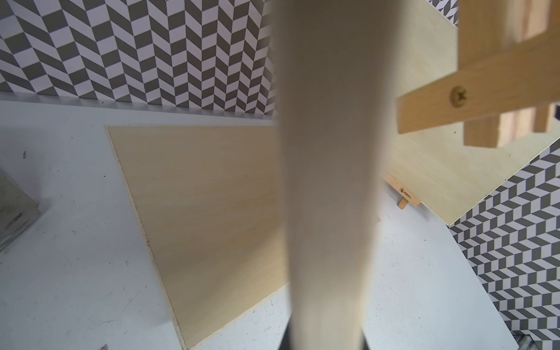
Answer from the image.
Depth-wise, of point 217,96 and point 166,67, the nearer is point 166,67.
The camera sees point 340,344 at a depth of 5.4 centimetres.
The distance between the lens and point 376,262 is 47.0 centimetres.
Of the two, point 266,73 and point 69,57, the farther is point 266,73.
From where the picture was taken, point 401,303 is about 43.1 centimetres away.
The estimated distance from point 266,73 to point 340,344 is 52.8 centimetres.
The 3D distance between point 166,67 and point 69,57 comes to 13.8 centimetres.
